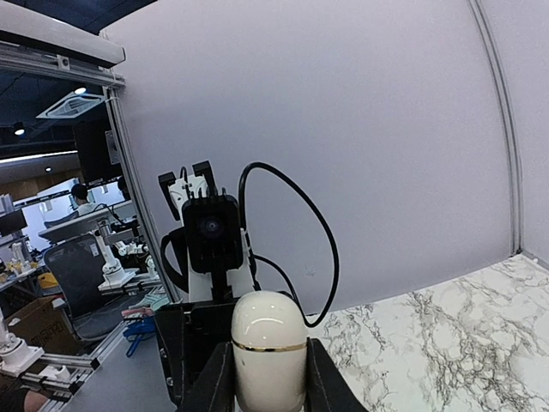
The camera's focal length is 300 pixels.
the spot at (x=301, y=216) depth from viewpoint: 73 centimeters.
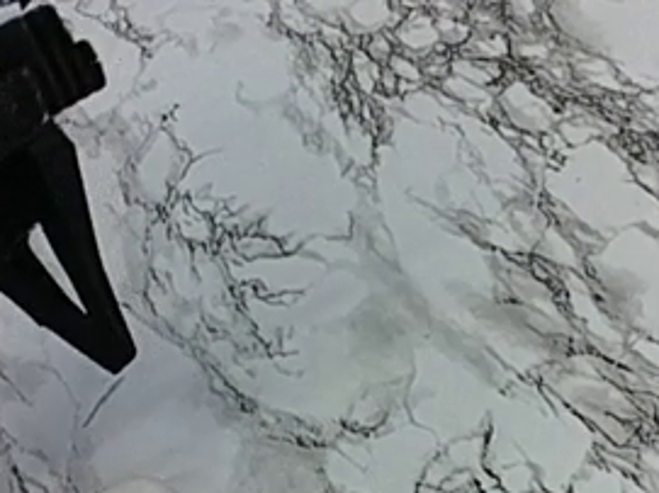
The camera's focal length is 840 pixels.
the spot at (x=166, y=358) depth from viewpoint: 36 centimeters.
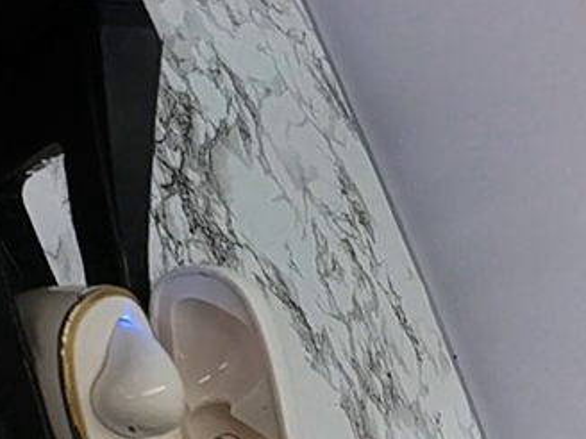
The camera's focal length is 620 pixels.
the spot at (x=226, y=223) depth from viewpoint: 52 centimeters.
